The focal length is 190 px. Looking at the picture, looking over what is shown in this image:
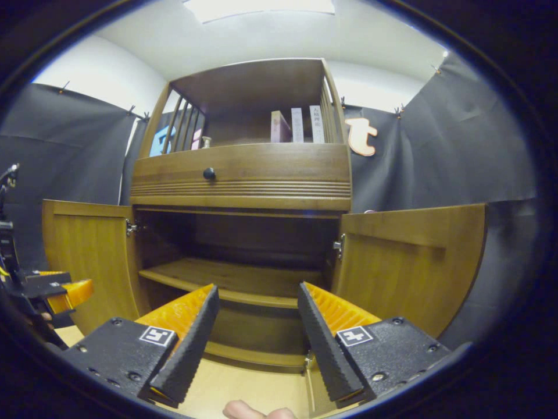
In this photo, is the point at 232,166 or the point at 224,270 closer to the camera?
the point at 232,166

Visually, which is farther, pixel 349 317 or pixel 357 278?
pixel 357 278

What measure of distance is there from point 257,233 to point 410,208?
80.8cm

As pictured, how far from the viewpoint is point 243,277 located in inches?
19.67

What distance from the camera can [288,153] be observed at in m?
0.33

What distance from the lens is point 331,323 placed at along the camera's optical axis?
8.2 cm

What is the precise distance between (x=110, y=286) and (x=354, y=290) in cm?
53.3

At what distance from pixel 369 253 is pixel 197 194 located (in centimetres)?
32.4

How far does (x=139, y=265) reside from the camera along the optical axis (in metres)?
0.39

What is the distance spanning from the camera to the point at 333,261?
37.3 centimetres

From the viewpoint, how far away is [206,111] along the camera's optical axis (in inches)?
25.66

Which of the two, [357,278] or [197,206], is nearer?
[357,278]

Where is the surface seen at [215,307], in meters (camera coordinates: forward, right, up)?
(0.120, -0.047, -0.087)

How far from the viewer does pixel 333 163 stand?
32.3 cm

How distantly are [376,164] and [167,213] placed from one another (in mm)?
983

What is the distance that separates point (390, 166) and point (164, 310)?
1079 mm

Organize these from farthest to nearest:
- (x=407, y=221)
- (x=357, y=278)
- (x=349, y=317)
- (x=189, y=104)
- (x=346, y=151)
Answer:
(x=189, y=104), (x=346, y=151), (x=357, y=278), (x=407, y=221), (x=349, y=317)

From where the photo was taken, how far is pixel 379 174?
85.5 cm

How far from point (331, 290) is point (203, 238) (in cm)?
53.1

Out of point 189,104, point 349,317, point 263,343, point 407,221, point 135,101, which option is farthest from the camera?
point 135,101

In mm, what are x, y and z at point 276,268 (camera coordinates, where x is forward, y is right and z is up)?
(610, -6, -229)

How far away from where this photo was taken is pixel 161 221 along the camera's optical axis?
49.9 cm

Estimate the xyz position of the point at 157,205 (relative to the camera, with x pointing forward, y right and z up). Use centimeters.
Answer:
(36.1, -27.6, 1.1)
